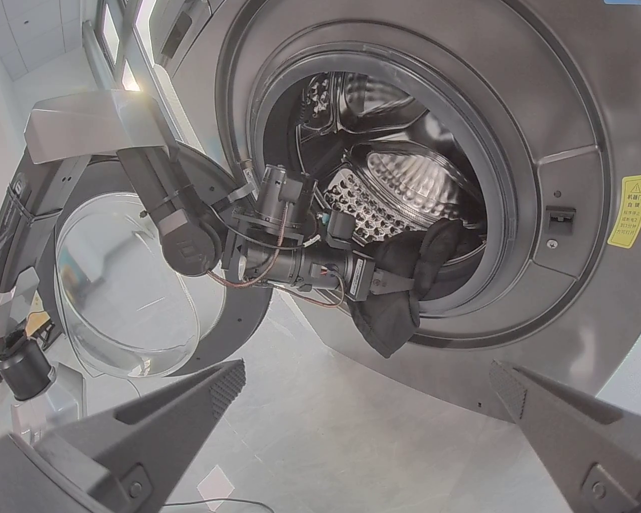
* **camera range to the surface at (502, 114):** 123 mm
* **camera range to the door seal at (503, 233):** 173 mm
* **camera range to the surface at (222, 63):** 249 mm
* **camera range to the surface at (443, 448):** 408 mm
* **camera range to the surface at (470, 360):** 310 mm
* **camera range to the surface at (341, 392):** 602 mm
